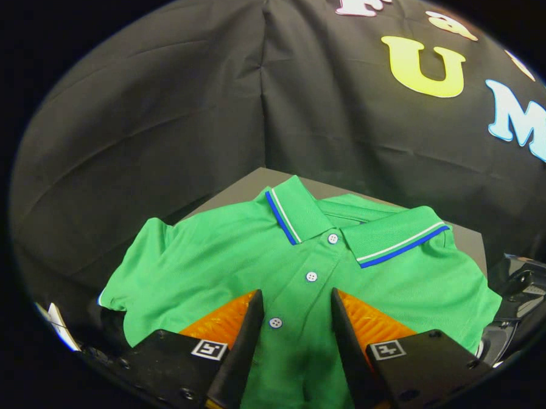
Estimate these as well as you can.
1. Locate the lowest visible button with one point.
<275, 322>
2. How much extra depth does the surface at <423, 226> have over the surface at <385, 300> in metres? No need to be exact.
about 0.03 meters
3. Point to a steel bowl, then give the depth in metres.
not in frame
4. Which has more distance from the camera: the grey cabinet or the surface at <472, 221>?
not in frame
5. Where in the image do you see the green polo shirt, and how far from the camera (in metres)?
<248, 264>, 0.18 meters
